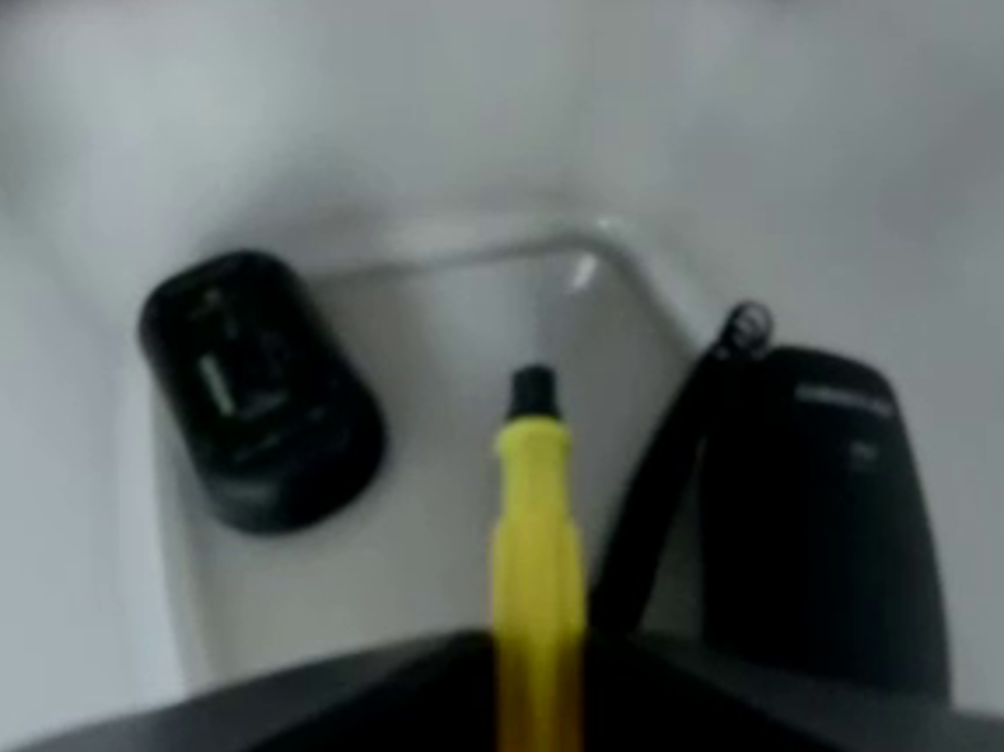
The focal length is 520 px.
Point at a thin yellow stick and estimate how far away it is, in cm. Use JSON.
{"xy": [533, 578], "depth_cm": 10.9}
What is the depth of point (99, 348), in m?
0.16
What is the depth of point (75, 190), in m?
0.13
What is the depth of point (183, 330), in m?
0.14
